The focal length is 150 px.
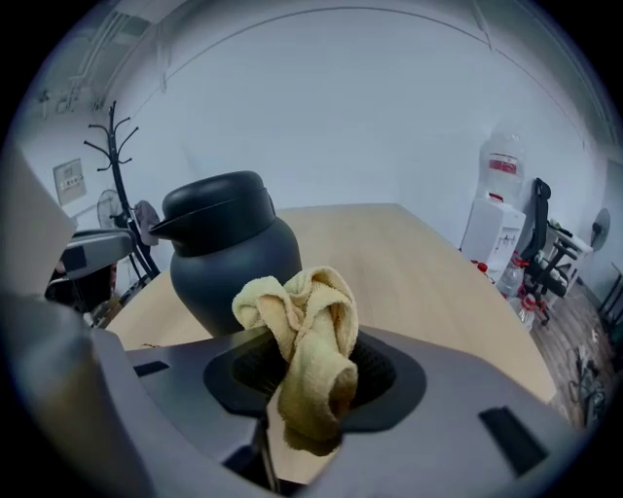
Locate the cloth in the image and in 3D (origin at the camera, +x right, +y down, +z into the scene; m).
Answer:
(309, 336), at (-0.002, 0.049, 0.078)

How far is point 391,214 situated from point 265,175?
2.689 feet

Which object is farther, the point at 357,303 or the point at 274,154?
the point at 274,154

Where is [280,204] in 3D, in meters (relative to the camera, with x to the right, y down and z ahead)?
(-0.227, -0.321, 1.003)

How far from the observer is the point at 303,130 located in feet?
2.468

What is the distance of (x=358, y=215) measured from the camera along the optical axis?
0.695 m

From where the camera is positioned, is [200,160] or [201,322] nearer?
[201,322]

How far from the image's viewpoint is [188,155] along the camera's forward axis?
88.2 cm

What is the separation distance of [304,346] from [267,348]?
0.070 feet

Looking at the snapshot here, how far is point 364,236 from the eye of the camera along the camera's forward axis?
0.486 metres

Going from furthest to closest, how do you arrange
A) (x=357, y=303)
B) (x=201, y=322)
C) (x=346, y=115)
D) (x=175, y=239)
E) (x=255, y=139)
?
(x=255, y=139), (x=346, y=115), (x=357, y=303), (x=201, y=322), (x=175, y=239)

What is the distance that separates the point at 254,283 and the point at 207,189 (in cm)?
7.1

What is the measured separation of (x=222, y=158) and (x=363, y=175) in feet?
3.255

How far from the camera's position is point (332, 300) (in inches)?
3.21

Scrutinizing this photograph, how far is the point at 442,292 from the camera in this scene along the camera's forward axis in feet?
0.780

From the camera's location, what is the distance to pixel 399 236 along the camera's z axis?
0.459m

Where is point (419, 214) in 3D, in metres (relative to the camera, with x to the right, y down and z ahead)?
(0.720, -0.247, 0.878)

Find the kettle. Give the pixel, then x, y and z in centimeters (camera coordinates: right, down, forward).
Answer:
[231,256], at (-5.9, 0.4, 10.0)

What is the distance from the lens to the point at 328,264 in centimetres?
37.3
